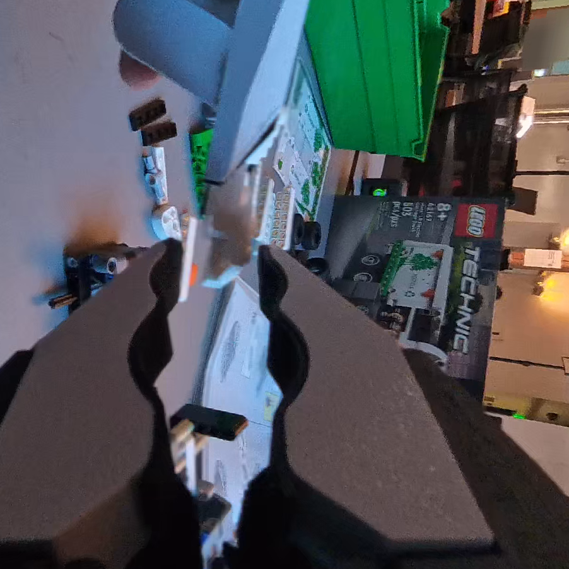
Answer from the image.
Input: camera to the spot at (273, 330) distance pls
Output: 10.5cm.
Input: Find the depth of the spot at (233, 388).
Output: 40.5cm.
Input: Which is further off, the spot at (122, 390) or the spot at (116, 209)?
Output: The spot at (116, 209).
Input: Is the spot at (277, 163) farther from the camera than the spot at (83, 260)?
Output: Yes.
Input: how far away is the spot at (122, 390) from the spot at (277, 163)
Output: 39.6cm.
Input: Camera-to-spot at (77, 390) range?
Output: 8.1cm.
